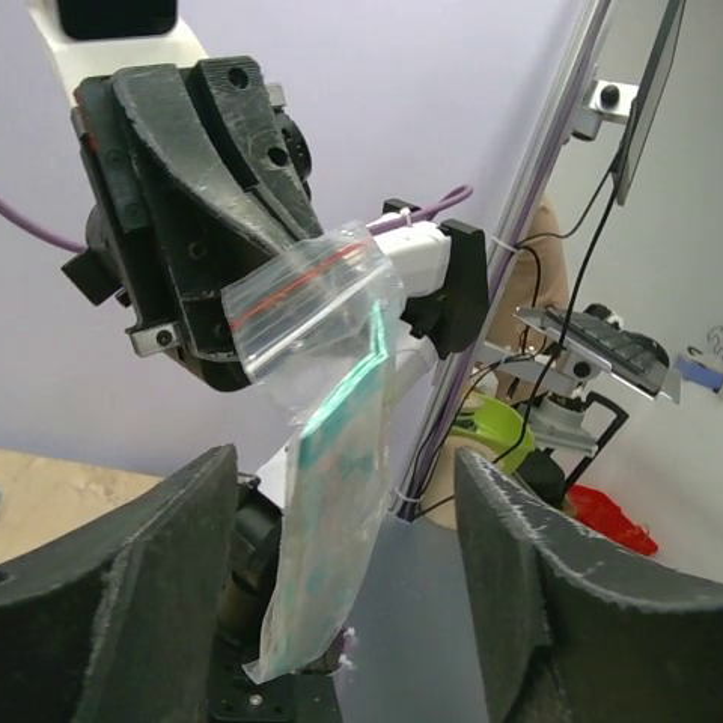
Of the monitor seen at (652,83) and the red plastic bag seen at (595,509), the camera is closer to the monitor.
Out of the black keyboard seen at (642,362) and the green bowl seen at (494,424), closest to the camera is the black keyboard.
